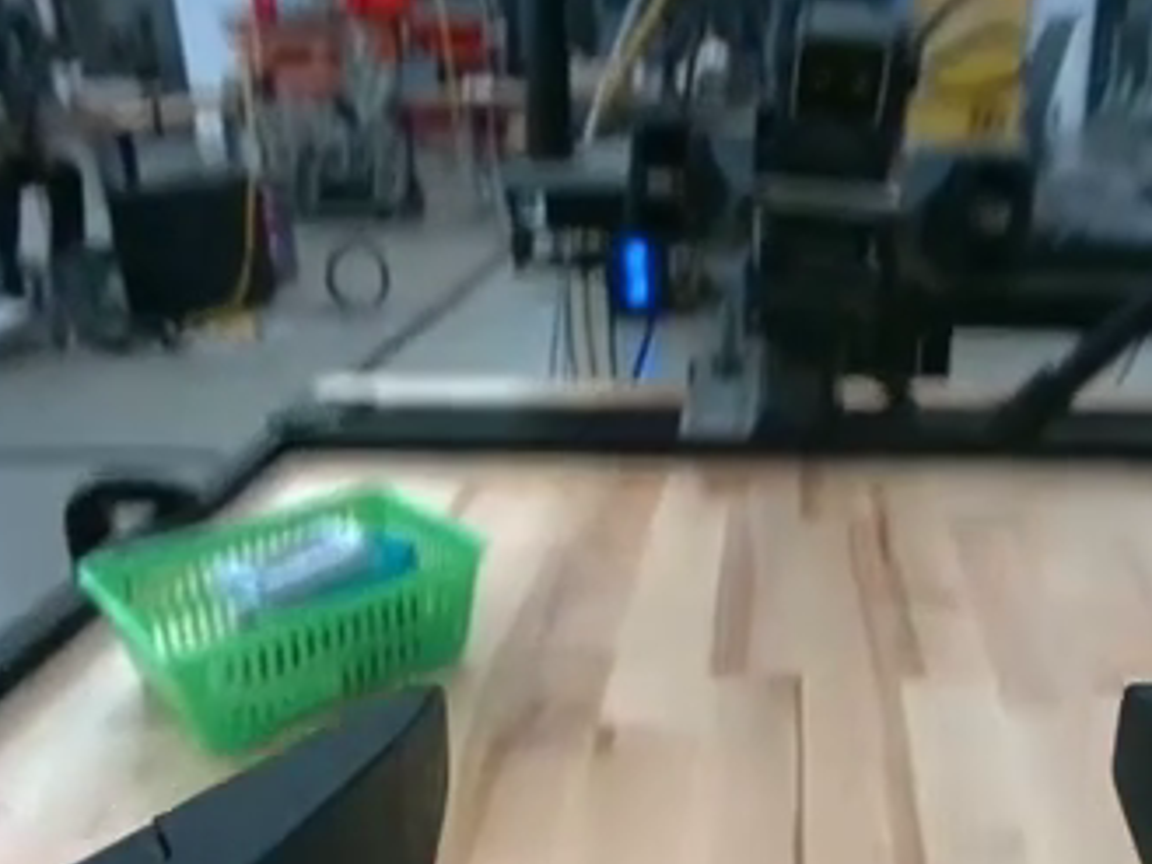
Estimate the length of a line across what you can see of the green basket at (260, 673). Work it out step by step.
True size ≈ 14.5 cm
Edge pixels: (133, 659), (474, 578)
Size in the image = √((474 - 133)² + (659 - 578)²) = 350 px
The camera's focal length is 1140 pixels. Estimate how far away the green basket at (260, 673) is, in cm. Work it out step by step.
Depth = focal length × true size / size in the image = 1140 × 14.5 / 350 = 47.2 cm
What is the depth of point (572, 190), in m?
1.121
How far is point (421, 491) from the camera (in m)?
0.736
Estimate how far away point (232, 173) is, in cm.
448.6
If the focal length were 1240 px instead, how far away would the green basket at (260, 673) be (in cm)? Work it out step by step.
Depth = focal length × true size / size in the image = 1240 × 14.5 / 350 = 51.4 cm
